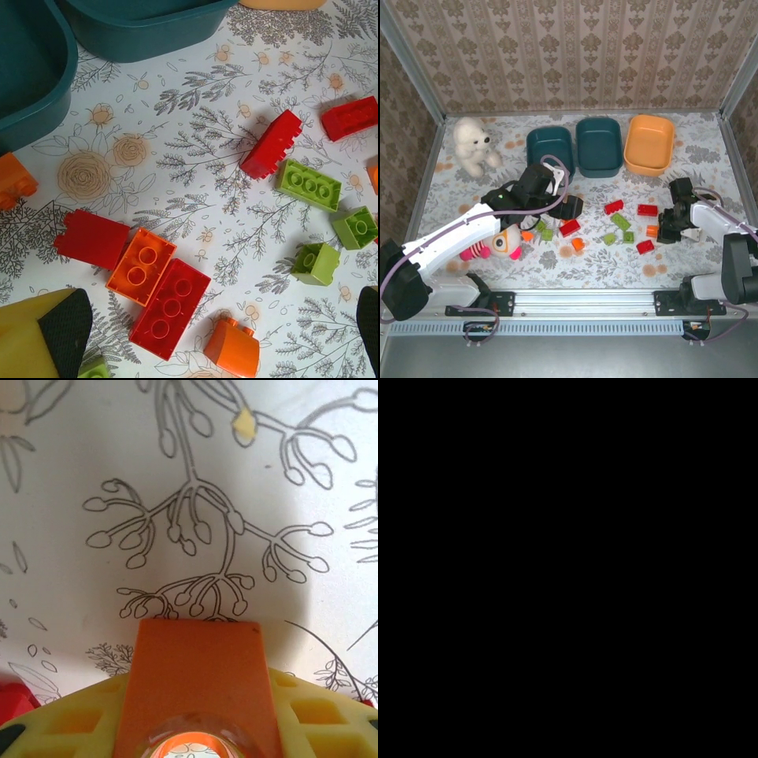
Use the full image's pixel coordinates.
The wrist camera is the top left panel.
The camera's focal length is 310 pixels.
(1) Sideways adjustment for the orange wedge brick at [232, 348]? Tell me briefly.
Solution: About 0.9 centimeters to the right, I think.
(2) Within 4.7 centimeters, is the end effector aimed at the long red brick at [170, 309]?
Solution: No
(3) The distance from the gripper fingertips to the green brick at [315, 263] is what? Tell me briefly.
Solution: About 18.2 centimeters from the green brick at [315, 263].
(4) In the direction the fingers point, how far is the long red brick at [170, 309] ahead of the jaws? Tell me briefly.
Solution: Something like 9.2 centimeters.
(5) how far do I still have to push forward to be even with the orange wedge brick at [232, 348]
Tell me briefly.
Solution: Still 8.0 centimeters.
